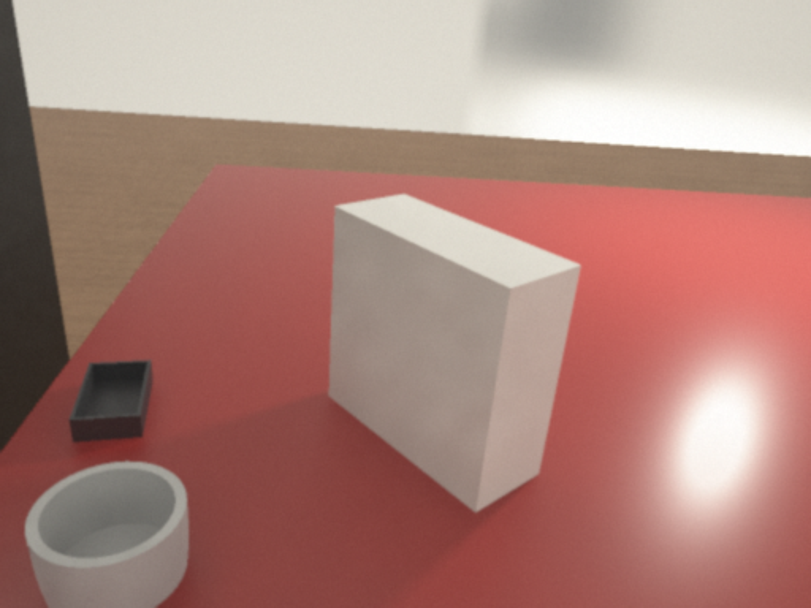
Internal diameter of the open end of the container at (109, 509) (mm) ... 56
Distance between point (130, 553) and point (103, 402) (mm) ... 174
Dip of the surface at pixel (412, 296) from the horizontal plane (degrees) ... 90
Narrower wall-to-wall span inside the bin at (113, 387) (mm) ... 34
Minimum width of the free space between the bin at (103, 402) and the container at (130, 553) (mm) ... 69
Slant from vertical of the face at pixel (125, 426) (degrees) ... 0
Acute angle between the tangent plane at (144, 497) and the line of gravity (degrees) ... 2
